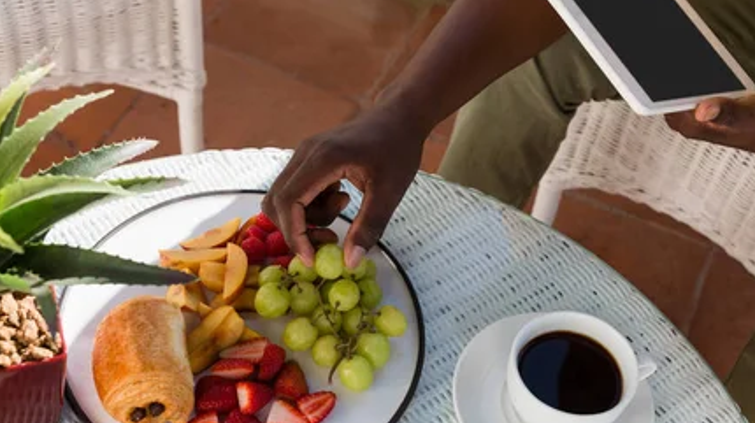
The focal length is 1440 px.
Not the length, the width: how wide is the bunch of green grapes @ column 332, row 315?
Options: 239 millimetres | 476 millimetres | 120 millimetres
120 millimetres
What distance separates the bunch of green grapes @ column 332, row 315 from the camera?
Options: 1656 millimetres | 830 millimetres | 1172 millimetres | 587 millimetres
1172 millimetres
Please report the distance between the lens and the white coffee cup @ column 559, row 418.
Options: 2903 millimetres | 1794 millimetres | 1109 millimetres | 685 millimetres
1109 millimetres
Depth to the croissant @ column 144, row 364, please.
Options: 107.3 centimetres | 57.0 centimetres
107.3 centimetres
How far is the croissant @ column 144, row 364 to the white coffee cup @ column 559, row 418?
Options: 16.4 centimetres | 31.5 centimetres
31.5 centimetres
